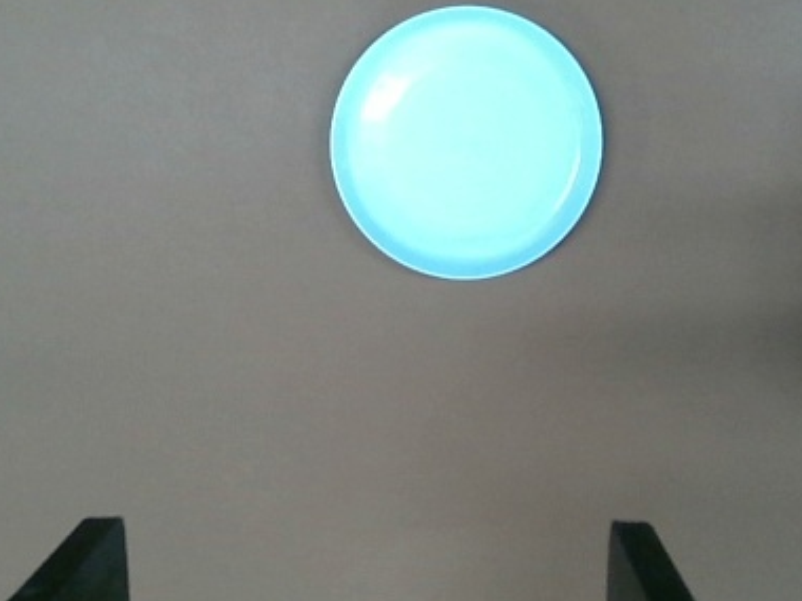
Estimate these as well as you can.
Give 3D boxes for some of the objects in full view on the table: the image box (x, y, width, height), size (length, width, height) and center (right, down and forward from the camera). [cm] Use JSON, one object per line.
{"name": "light blue round plate", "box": [329, 6, 273, 274], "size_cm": [18.1, 18.0, 1.6], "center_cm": [4.5, -10.7, 56.3]}

